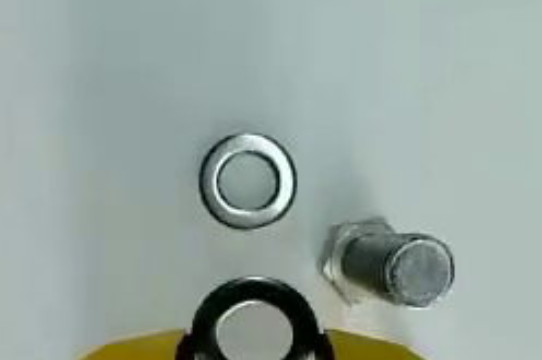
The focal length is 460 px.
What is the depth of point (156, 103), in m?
0.185
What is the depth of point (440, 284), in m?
0.100
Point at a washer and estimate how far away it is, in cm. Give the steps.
Pixel: (241, 145)
Opposite edges: (199, 181), (296, 181)
Span in pixels = 296 - 199 = 97 px
Actual span ≈ 3.7 cm
Distance from the camera = focal length · actual span / span in pixels = 460 · 3.7 / 97 = 17.5 cm
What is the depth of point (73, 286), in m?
0.170
